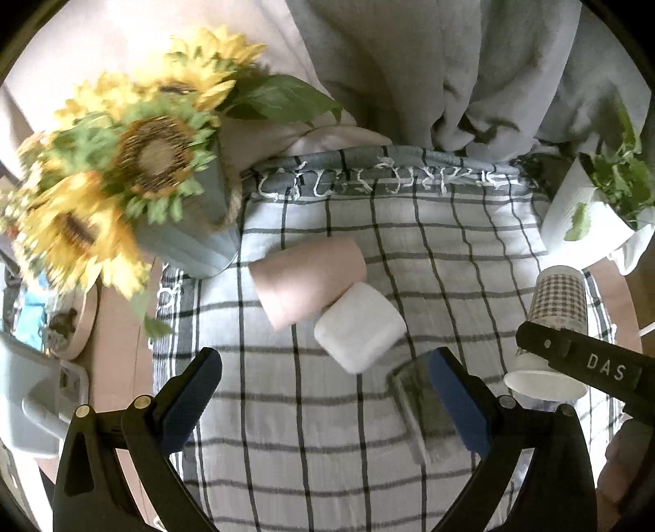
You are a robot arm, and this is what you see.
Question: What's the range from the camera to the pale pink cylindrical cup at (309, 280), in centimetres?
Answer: 22.5 cm

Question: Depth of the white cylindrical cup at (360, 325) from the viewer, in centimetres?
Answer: 20.4 cm

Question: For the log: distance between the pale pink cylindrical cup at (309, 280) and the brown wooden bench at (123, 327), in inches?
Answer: 12.0 in

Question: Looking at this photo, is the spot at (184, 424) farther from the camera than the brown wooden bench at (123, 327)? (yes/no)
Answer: no

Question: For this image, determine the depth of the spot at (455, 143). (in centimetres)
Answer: 30.4 cm

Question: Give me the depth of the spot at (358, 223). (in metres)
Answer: 0.321 m

